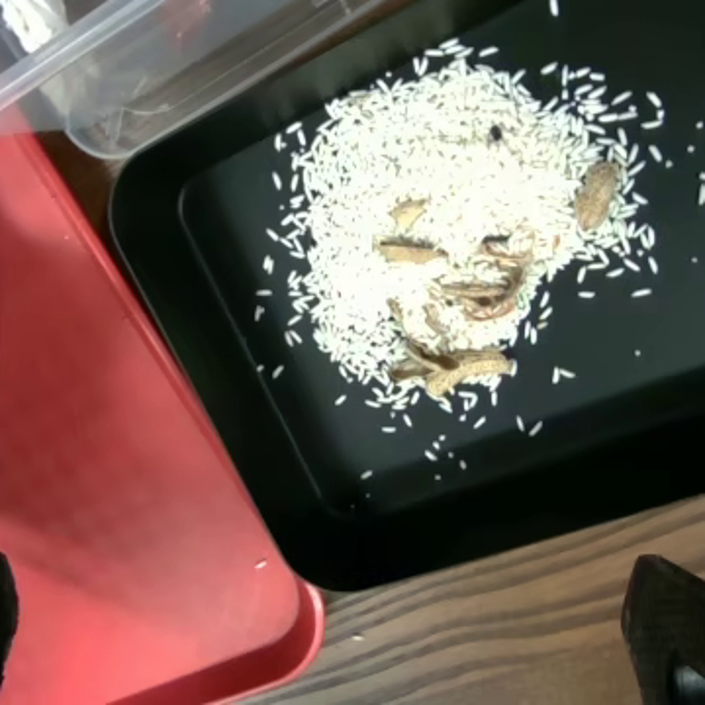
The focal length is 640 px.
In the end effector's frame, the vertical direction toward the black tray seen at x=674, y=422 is down.
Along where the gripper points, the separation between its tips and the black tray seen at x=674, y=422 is 5.6 inches.
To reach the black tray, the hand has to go right.
